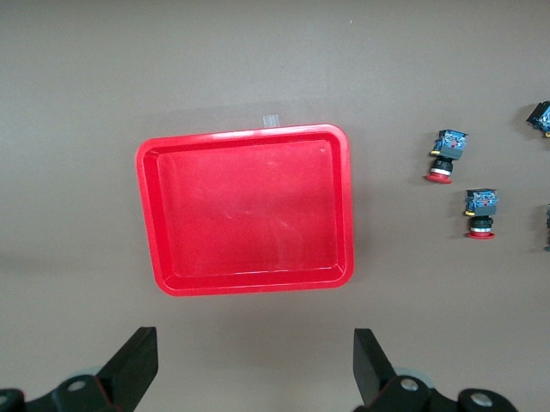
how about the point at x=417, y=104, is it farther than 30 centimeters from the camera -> Yes.
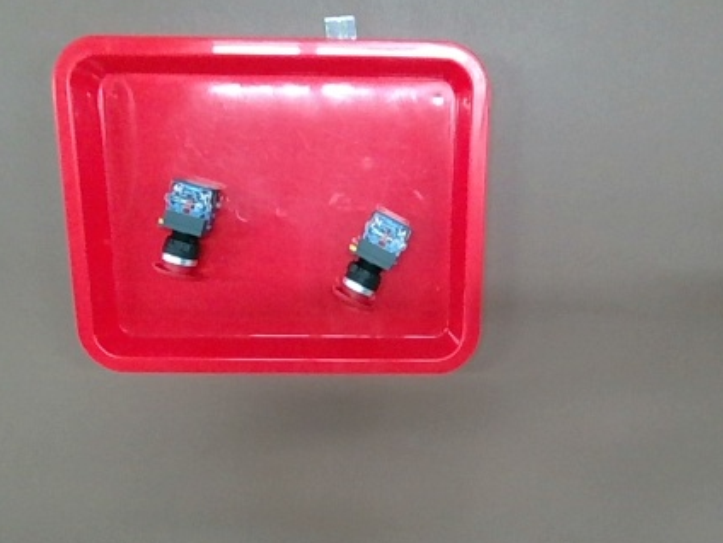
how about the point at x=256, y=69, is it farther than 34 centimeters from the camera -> Yes.
